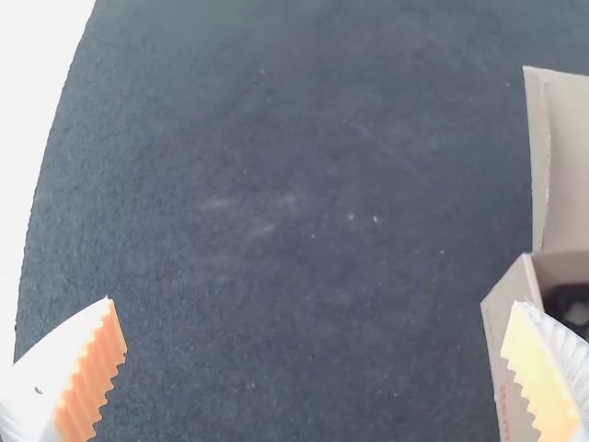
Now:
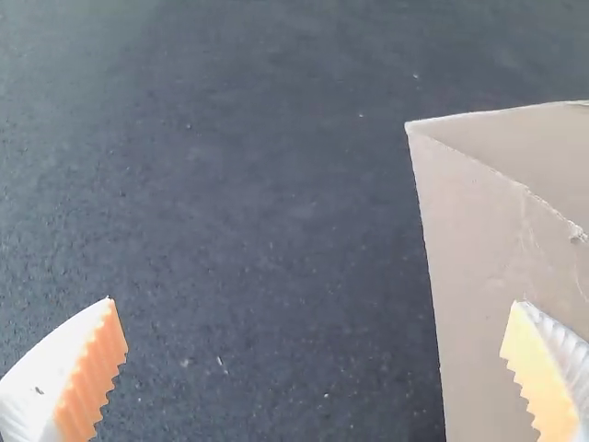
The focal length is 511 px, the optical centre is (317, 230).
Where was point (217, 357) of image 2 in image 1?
[373, 216]
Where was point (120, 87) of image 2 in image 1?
[303, 46]
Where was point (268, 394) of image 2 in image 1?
[404, 244]
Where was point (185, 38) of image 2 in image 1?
[351, 27]
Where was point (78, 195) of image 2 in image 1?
[273, 105]
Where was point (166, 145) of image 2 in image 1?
[341, 89]
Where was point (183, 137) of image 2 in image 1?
[354, 87]
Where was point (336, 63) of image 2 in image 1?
[454, 66]
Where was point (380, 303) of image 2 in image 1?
[477, 205]
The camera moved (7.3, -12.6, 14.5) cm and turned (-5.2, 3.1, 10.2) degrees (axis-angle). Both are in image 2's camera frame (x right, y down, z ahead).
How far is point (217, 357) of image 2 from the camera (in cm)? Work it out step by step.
Same point in image 1: (373, 216)
Lens distortion: too large to triangulate
Depth ≈ 27.3 cm
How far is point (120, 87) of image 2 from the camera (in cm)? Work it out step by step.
Same point in image 1: (303, 46)
Lens distortion: too large to triangulate
Depth ≈ 35.9 cm
